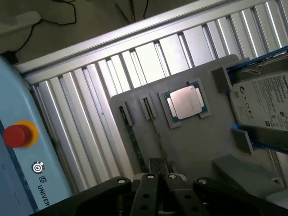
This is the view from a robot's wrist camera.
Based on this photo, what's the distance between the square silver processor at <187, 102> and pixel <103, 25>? 41.3 inches
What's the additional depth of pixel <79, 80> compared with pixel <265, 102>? 3.5 inches
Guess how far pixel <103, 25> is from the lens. 43.7 inches
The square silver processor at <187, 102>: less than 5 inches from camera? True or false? false
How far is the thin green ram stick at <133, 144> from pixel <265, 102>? 7.1 inches
